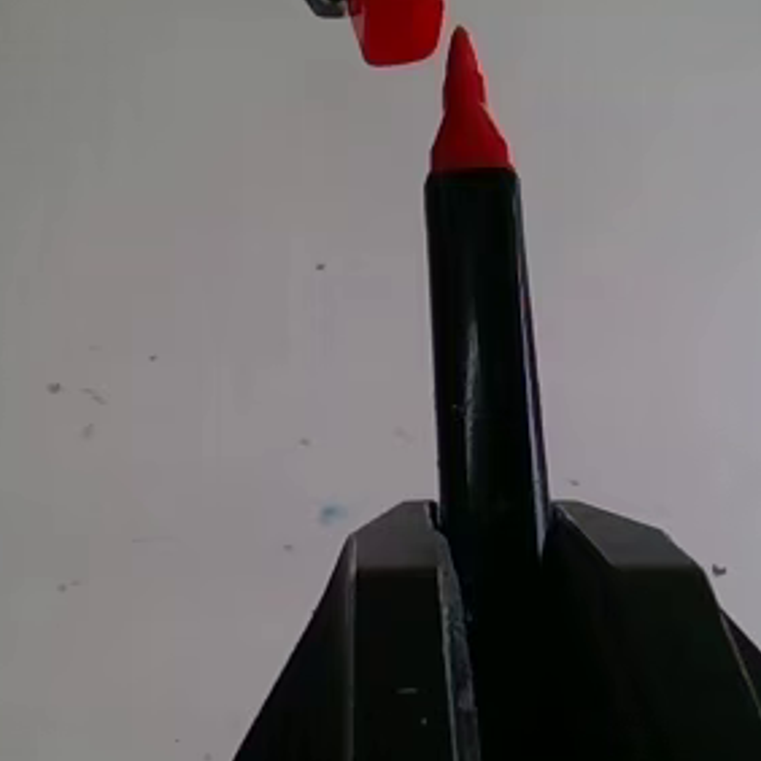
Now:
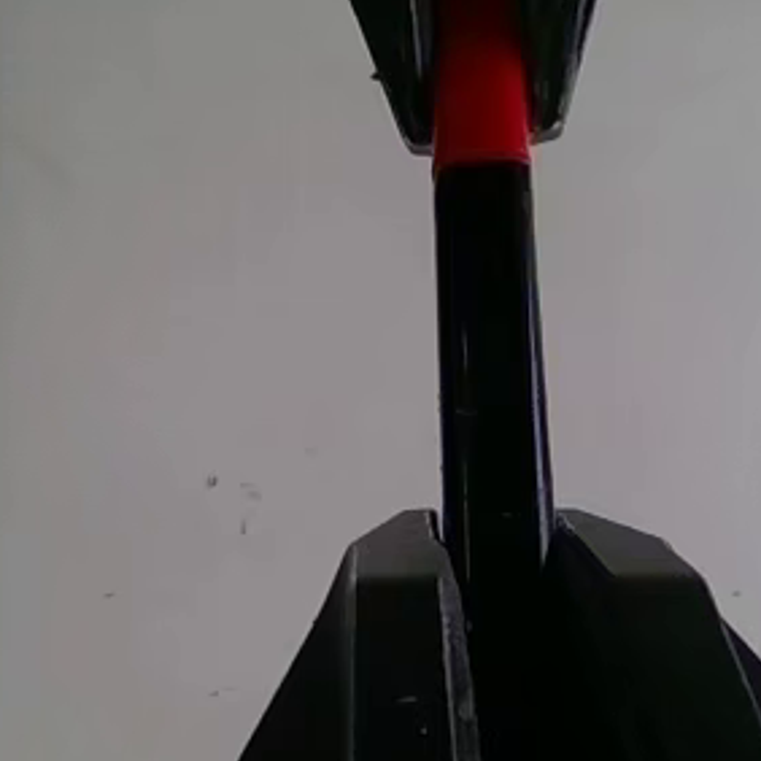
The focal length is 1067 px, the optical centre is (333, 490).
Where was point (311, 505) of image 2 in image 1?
[130, 398]
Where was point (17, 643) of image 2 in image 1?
out of view
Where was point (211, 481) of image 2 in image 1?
[30, 378]
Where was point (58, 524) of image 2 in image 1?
out of view
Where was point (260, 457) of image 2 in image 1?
[78, 354]
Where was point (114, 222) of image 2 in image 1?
out of view
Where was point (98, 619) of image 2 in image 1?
out of view
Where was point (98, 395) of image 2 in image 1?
out of view
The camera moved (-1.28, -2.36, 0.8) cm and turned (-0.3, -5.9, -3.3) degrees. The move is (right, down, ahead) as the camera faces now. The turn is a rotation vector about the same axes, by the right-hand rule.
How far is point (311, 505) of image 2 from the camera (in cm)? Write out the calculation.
In image 1: (130, 398)
Lens distortion: small
Corrected for the turn = (130, 398) rotated by (0.3, 5.9, 3.3) degrees = (248, 385)
Shift in y = 385 - 505 = -120 px
Pixels from centre = 385 - 490 = -105 px
Depth = (focal length * move down - pixels from centre * move ahead) / shift = (1067 * (-2.36) - (-105) * 0.8) / (-120) = (-2518.12 - (-84)) / (-120) = -2434.12 / (-120) = 20.3 cm
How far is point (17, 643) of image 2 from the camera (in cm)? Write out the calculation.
In image 1: out of view, so can't triangulate
Depth: about 18.1 cm
